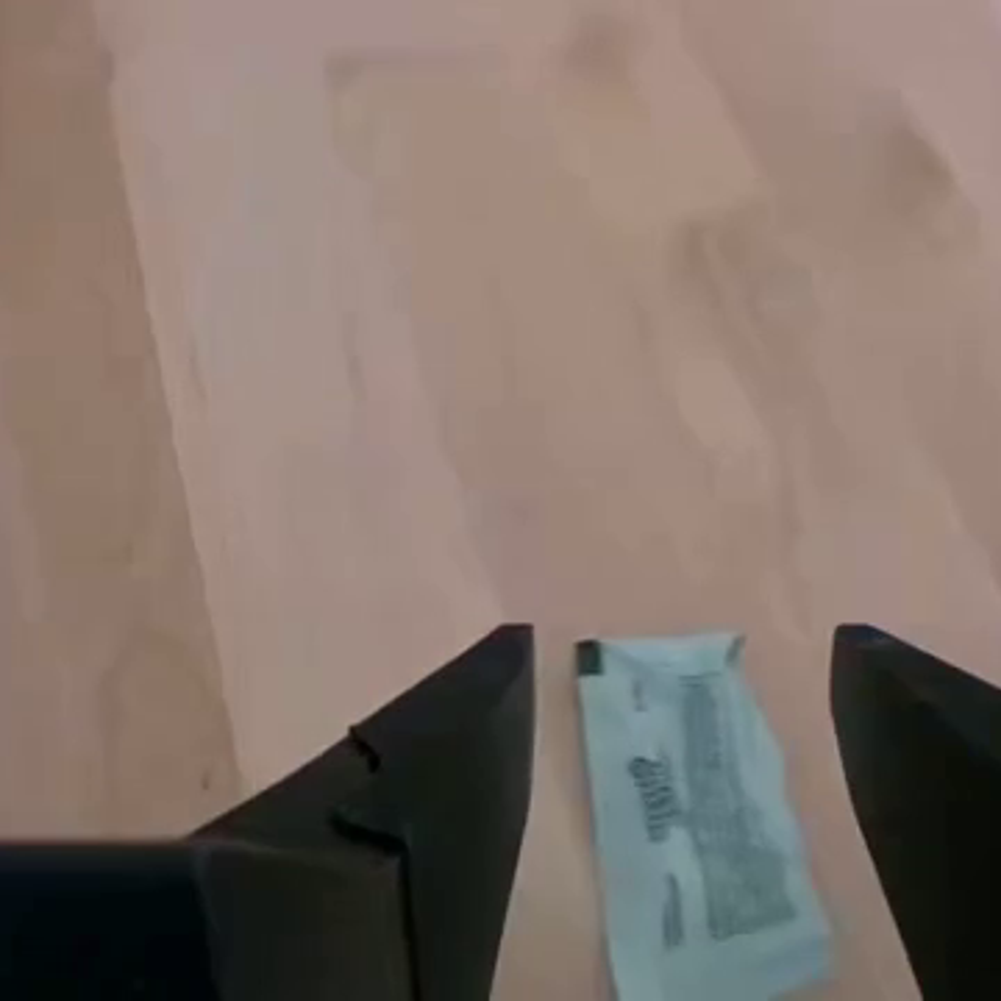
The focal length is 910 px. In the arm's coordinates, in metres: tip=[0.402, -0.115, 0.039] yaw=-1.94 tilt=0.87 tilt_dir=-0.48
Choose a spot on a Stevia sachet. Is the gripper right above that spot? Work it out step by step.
Stevia sachet: at (696, 799)
Spot straight below the gripper: (624, 756)
Error right in the picture ≈ 0.012 m
Error up in the picture ≈ -0.006 m
Picture right, in the arm's axes = (cos(yaw), sin(yaw)) = (cos(-1.94), sin(-1.94)) = (-0.361, -0.933)
Picture up, in the arm's axes = (-sin(yaw), cos(yaw)) = (0.933, -0.361)
Move = error right × picture right + error up × picture up = 0.012 × (-0.361, -0.933) + (-0.006) × (0.933, -0.361) = (-0.010, -0.009) m
Target = tip + move = (0.402, -0.115) + (-0.010, -0.009) = (0.392, -0.124) m
Length of the move = √((-0.010)² + (-0.009)²) = 0.013 m
Lined up (within 0.02 m)? 0.013 < 0.02, so yes
